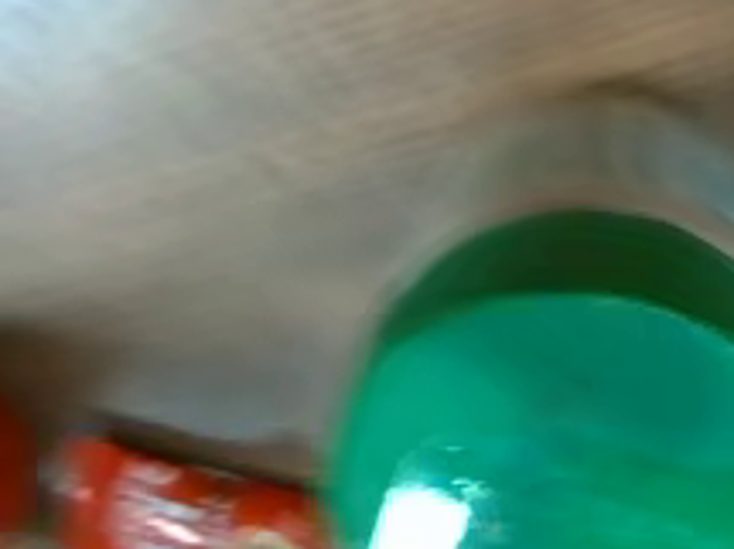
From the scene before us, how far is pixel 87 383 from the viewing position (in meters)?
0.26

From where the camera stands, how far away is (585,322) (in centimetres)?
13.4

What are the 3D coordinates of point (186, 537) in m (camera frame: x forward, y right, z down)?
(0.257, -0.039, 0.058)

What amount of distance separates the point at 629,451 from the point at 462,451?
21 millimetres

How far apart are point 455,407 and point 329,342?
101mm

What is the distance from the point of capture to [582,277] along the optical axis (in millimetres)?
136

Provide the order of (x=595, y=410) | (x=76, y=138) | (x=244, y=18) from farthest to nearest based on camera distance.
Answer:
(x=76, y=138)
(x=244, y=18)
(x=595, y=410)

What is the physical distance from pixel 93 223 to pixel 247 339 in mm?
41

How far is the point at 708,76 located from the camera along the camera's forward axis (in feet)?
0.65

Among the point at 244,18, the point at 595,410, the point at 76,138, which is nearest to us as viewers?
the point at 595,410

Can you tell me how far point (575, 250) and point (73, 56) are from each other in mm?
127

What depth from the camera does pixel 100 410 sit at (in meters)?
0.26

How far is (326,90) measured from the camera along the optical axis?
21.7cm

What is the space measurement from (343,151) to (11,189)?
0.245 feet

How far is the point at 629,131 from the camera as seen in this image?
7.55 inches

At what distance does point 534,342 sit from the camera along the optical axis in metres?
0.14

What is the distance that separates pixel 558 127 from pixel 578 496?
0.08 meters

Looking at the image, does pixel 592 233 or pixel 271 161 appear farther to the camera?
pixel 271 161

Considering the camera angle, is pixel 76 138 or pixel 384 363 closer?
pixel 384 363

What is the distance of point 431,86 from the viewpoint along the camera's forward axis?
21.1 cm

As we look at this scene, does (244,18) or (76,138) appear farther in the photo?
(76,138)

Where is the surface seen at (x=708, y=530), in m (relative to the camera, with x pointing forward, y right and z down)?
(0.141, 0.044, 0.032)

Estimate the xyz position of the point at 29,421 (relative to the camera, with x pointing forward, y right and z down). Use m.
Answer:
(0.270, -0.077, 0.033)
